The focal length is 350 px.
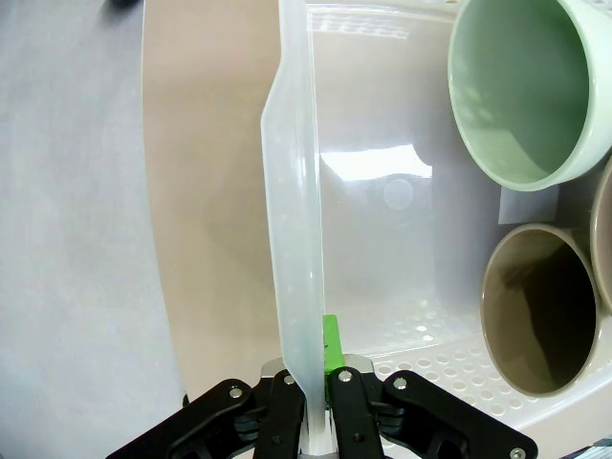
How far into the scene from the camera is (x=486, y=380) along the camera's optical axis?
178mm

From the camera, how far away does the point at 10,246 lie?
0.695 meters

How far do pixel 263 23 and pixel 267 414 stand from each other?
188mm

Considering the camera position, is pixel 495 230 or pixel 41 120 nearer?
pixel 495 230

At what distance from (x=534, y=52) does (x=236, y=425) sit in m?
0.204

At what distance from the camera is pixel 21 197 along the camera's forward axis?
663 millimetres

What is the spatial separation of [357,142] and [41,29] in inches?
34.20

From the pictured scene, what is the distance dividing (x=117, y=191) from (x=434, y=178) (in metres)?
0.676

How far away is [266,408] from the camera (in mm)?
100

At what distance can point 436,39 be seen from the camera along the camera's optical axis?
6.66 inches

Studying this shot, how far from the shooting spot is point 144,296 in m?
0.738

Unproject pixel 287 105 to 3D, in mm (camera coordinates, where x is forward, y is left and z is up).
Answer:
(85, 3, 34)

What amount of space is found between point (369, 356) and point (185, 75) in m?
0.208

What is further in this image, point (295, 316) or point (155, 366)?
point (155, 366)

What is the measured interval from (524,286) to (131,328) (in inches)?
32.56

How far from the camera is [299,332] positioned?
100mm

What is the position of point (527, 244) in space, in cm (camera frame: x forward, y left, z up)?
(16.5, -12.8, -0.4)

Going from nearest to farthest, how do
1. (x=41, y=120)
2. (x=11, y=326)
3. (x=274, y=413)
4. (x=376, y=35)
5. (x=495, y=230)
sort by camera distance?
1. (x=274, y=413)
2. (x=376, y=35)
3. (x=495, y=230)
4. (x=41, y=120)
5. (x=11, y=326)

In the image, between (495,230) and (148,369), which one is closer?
(495,230)

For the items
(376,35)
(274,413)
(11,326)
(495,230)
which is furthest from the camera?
(11,326)

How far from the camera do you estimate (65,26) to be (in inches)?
21.99

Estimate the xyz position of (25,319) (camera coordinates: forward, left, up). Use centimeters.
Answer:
(74.4, 77.1, -23.4)

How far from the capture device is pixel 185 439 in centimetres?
8.3
